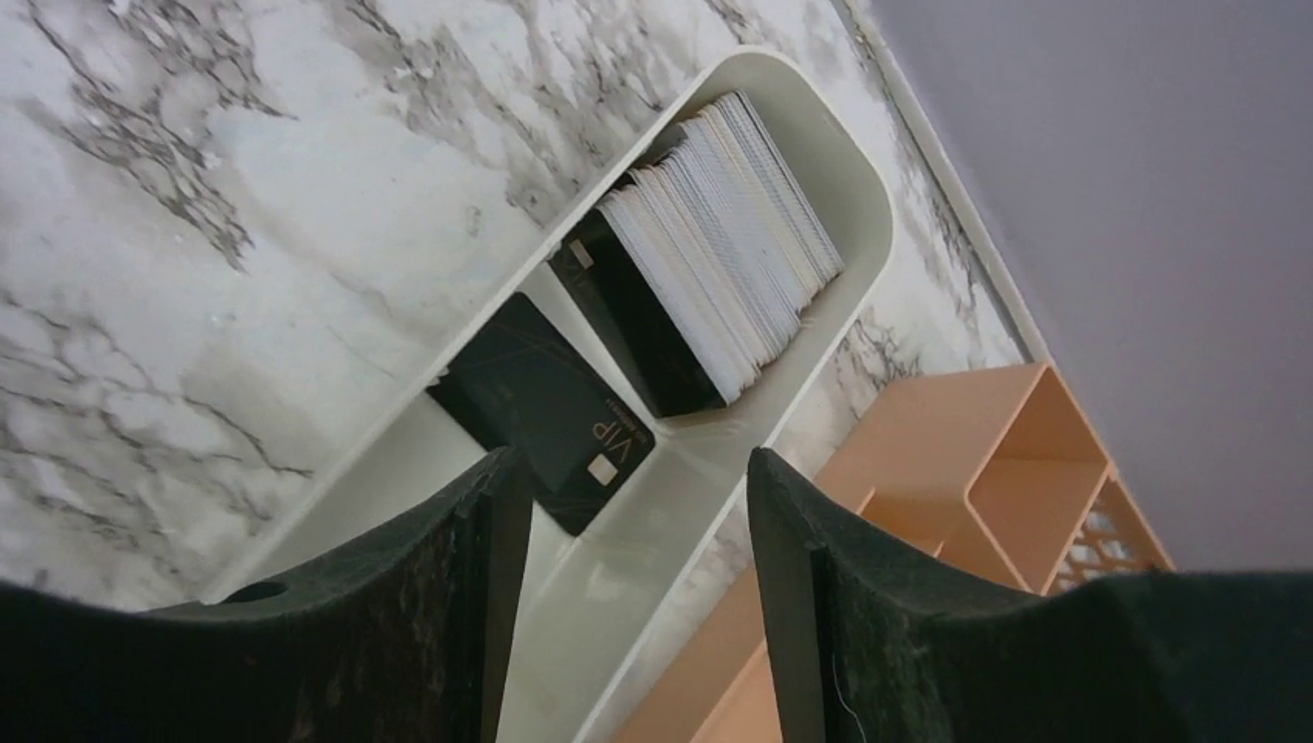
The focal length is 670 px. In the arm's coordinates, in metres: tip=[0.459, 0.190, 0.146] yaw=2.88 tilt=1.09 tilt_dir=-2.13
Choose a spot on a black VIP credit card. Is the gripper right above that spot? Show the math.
Black VIP credit card: pixel (522, 390)
Where the gripper would land: (490, 465)
Offset right in the picture ≈ 0.011 m
Offset up in the picture ≈ 0.029 m
Picture right, in the arm's axes = (cos(yaw), sin(yaw)) = (cos(2.88), sin(2.88)) = (-0.966, 0.259)
Picture up, in the arm's axes = (-sin(yaw), cos(yaw)) = (-0.259, -0.966)
Move = offset right · picture right + offset up · picture up = 0.011 · (-0.966, 0.259) + 0.029 · (-0.259, -0.966) = (-0.018, -0.025) m
Target = tip + move = (0.459, 0.190) + (-0.018, -0.025) = (0.441, 0.165) m
Length of the move = √((-0.018)² + (-0.025)²) = 0.031 m
Lined up (within 0.02 m)? 0.031 ≥ 0.02, so no
